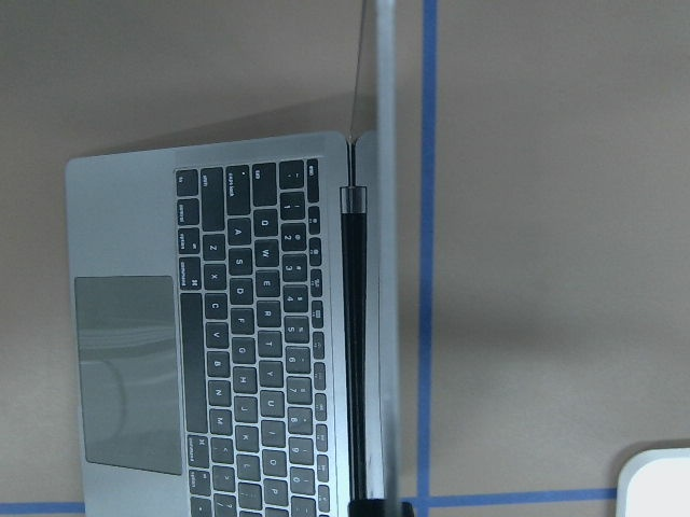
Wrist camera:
Say how far the surface at <502, 120> is from the surface at <679, 82>.

12.8 cm

Say how far the surface at <638, 117> is from the surface at <546, 415>.

23.1 cm

Say how far the surface at <272, 73> is from the surface at <39, 65>.

16.5 cm

depth from camera for the surface at <638, 117>

35.7 cm

If I'm looking through this camera, how far away is the surface at <502, 120>?

35.8 cm

Determine whether the surface at <679, 82> is located at a distance greater than 17 cm from the camera. (Y/N)

Y

